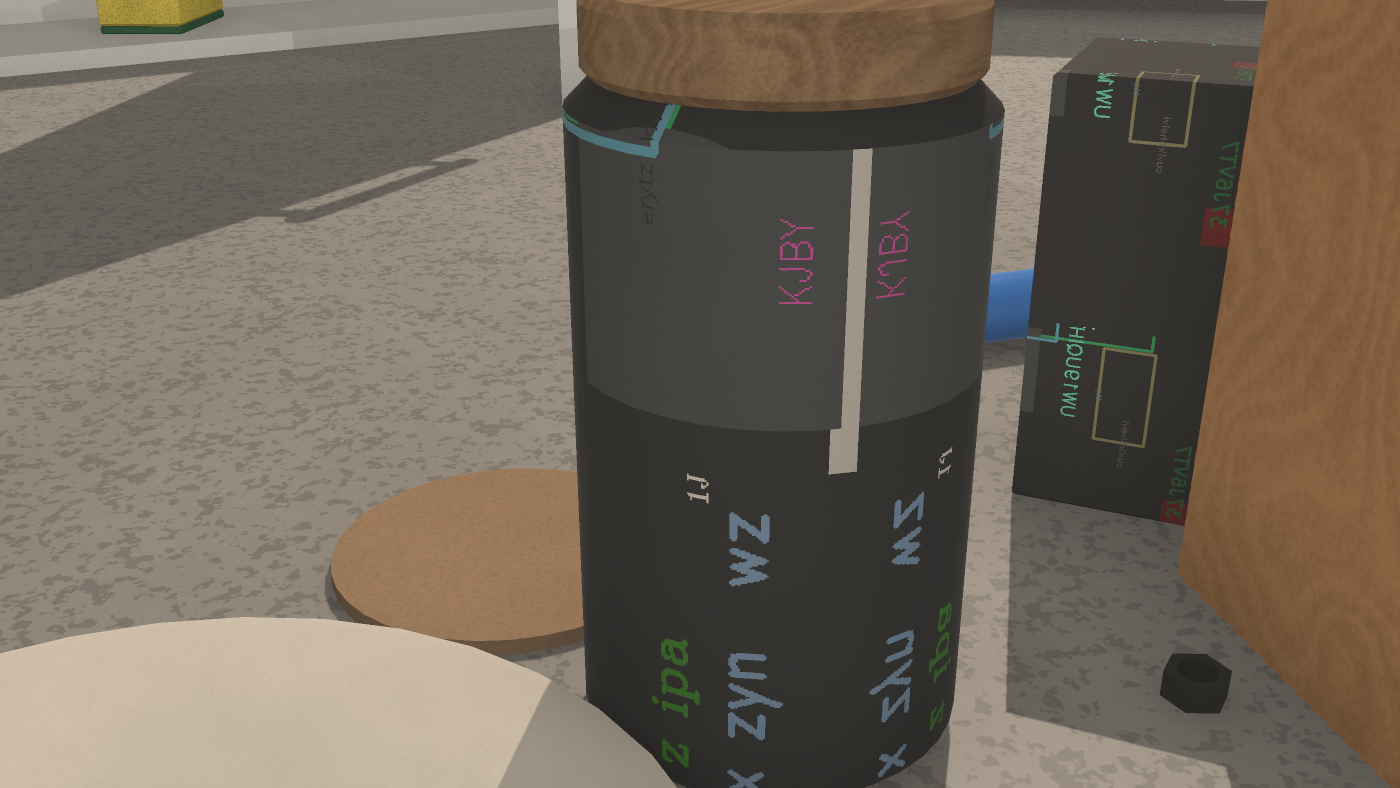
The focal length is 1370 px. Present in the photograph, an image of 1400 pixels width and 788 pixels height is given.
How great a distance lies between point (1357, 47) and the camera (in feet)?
0.872

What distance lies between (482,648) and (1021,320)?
25.1 cm

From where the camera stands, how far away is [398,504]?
375 mm

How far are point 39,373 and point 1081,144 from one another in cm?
35.3

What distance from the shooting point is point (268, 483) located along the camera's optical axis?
396mm

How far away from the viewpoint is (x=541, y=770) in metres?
0.258

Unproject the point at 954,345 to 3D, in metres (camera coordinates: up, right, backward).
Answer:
(0.008, 0.044, -0.238)

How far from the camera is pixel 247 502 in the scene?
0.385 m

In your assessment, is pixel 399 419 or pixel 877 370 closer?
pixel 877 370

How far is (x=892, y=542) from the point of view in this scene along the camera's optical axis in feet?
0.802

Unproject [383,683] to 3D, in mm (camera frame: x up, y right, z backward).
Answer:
(-60, -65, -283)

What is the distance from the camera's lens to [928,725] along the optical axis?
0.271m

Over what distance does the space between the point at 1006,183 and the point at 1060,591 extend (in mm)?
406

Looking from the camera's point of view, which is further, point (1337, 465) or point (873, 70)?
point (1337, 465)

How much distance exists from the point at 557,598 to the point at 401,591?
39 millimetres

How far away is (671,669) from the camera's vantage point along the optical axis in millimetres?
256

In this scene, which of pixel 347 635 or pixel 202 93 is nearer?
pixel 347 635
